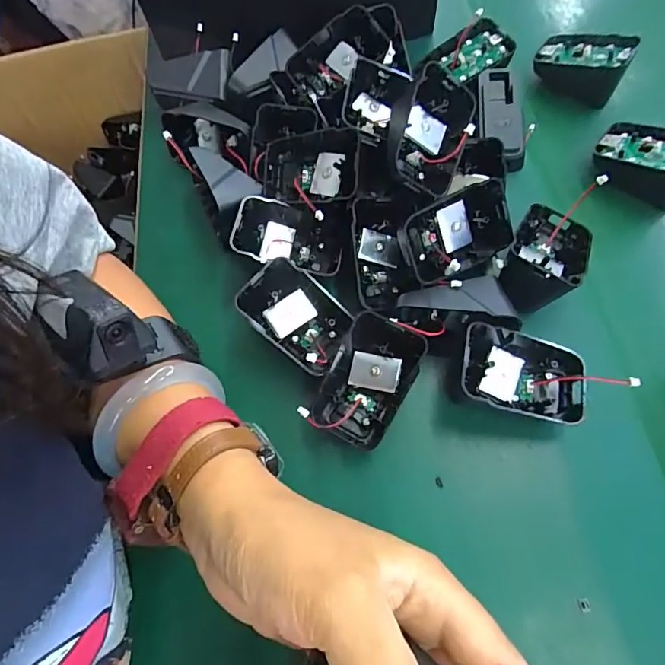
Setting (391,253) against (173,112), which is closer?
(391,253)

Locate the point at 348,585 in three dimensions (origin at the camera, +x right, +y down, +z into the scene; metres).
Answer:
(0.005, 0.075, 0.138)

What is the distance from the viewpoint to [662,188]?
0.320 metres

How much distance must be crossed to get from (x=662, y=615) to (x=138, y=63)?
753 mm

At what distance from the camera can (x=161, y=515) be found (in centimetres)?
18.9

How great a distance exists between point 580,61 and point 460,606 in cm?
39.5

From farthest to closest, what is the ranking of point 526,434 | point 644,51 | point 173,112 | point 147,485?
1. point 644,51
2. point 173,112
3. point 526,434
4. point 147,485

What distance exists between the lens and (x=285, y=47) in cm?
37.2

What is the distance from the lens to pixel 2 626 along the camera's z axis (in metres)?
0.139

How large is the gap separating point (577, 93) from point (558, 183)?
94 mm

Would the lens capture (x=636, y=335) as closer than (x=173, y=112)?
Yes

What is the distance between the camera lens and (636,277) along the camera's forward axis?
31.4cm

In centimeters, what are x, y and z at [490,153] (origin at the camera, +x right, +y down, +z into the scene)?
(10.0, -11.4, 29.6)

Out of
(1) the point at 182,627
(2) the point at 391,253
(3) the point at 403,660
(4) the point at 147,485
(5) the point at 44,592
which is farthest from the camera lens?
(2) the point at 391,253

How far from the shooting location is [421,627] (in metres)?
0.164

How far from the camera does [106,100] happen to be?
0.636 meters

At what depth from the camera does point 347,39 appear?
335mm

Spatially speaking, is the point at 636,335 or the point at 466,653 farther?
the point at 636,335

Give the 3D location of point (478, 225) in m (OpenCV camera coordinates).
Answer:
(0.089, -0.065, 0.284)

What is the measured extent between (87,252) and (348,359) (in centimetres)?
15.2

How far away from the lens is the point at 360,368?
0.267 meters

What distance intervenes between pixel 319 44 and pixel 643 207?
0.261 m

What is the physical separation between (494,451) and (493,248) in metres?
0.122
